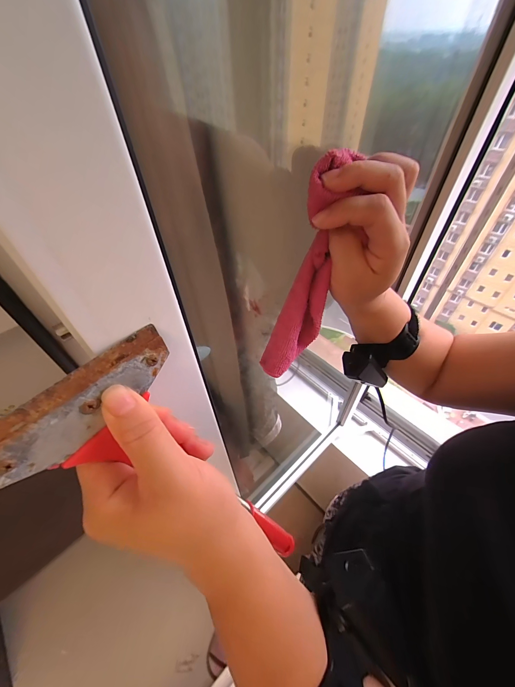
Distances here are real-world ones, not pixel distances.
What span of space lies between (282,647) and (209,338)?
1.080m

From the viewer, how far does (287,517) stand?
1.674m

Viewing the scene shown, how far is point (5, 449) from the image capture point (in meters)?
0.114

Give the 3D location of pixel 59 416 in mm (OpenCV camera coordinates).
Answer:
(-92, 34, 126)

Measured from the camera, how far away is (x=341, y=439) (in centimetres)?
93.6

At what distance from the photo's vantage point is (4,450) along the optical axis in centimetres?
11.4

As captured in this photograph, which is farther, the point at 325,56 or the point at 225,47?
the point at 225,47

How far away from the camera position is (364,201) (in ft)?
0.586

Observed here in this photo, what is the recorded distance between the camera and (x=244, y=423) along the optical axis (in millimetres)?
1305

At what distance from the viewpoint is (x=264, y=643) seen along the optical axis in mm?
137

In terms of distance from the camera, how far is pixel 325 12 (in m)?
0.289

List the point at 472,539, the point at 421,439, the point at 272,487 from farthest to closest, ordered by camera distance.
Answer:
the point at 421,439 > the point at 272,487 > the point at 472,539

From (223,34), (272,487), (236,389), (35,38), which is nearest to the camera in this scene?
(35,38)

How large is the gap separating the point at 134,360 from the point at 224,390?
1.153 m

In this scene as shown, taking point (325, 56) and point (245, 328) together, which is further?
point (245, 328)

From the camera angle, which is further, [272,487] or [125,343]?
[272,487]

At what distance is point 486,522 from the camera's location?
24.8 centimetres

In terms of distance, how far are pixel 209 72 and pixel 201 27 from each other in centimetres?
12.2

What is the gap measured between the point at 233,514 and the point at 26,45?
19.8 centimetres

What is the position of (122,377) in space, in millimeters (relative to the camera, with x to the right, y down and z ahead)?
(-71, 18, 143)

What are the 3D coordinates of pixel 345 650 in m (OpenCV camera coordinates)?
(0.052, 0.183, 0.162)

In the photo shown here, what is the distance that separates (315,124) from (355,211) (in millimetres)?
506

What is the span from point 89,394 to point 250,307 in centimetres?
80.9
